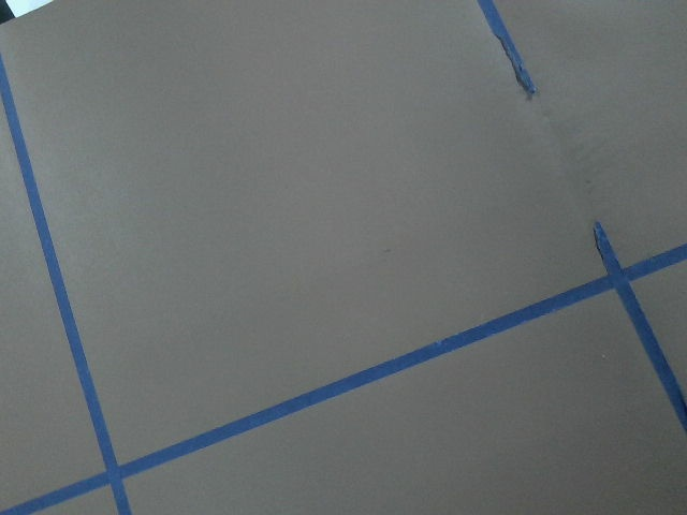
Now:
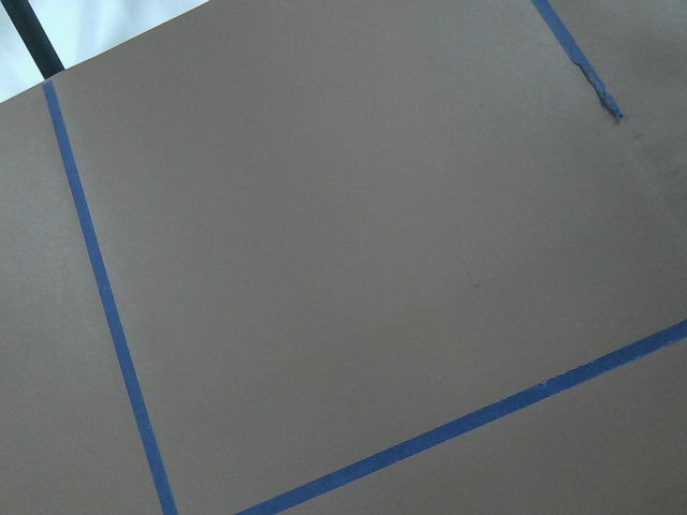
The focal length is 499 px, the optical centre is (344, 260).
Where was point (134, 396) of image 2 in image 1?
[73, 342]
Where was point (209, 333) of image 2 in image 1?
[141, 287]
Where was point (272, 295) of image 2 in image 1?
[199, 254]
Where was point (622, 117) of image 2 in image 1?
[534, 93]
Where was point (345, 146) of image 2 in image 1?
[272, 111]
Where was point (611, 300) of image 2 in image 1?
[506, 269]
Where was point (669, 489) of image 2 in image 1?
[539, 439]
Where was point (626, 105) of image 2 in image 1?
[540, 81]
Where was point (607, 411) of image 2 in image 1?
[492, 369]
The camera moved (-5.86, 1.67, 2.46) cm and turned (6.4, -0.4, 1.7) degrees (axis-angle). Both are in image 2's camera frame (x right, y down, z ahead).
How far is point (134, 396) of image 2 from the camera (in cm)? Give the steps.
Match in image 1: (73, 342)
Lens distortion: small
Corrected for the turn = (73, 342) rotated by (-6.4, 0.4, -1.7) degrees = (74, 408)
Disparity in x = 74 - 134 = -60 px
Pixels from centre = 74 - 344 = -270 px
Depth = (focal length * move right - pixels from centre * move ahead) / disparity = (499 * (-5.86) - (-270) * 2.46) / (-60) = (-2924.14 - (-664.2)) / (-60) = -2259.94 / (-60) = 37.7 cm
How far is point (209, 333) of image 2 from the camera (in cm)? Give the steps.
Match in image 1: (141, 287)
Lens distortion: small
Corrected for the turn = (141, 287) rotated by (-6.4, 0.4, -1.7) degrees = (144, 349)
Disparity in x = 144 - 209 = -65 px
Pixels from centre = 144 - 344 = -200 px
Depth = (focal length * move right - pixels from centre * move ahead) / disparity = (499 * (-5.86) - (-200) * 2.46) / (-65) = (-2924.14 - (-492)) / (-65) = -2432.14 / (-65) = 37.4 cm
